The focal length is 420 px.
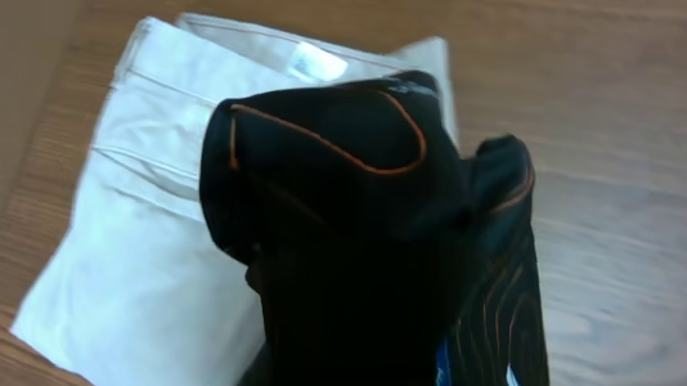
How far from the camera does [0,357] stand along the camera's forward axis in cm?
33.7

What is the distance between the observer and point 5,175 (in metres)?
0.357

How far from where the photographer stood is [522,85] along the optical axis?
11.84 inches

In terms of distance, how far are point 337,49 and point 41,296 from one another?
0.923 feet

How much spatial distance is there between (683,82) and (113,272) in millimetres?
397

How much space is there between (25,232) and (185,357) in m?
0.222

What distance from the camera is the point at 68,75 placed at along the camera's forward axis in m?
0.380

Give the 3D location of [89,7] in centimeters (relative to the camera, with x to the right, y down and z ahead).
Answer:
(-25.0, -18.3, 39.1)

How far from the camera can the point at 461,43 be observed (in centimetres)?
31.6

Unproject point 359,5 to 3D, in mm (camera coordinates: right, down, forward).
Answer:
(13, -152, 337)

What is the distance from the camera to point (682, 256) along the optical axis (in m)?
0.263

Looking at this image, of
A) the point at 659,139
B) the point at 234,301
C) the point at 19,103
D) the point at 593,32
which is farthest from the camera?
the point at 19,103

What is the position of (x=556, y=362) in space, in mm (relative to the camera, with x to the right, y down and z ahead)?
(130, 104, 264)

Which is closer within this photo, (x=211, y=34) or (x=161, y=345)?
(x=161, y=345)

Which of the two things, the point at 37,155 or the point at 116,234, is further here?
the point at 37,155

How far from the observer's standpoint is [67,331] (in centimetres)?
27.7

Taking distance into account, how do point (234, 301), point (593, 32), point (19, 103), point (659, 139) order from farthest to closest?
point (19, 103), point (593, 32), point (659, 139), point (234, 301)

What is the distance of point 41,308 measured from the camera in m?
0.287

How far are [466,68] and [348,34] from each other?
97 millimetres

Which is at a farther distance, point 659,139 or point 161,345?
point 659,139

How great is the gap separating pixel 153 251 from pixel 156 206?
0.030 metres

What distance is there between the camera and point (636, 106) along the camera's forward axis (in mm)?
284

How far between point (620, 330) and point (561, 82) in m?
0.164
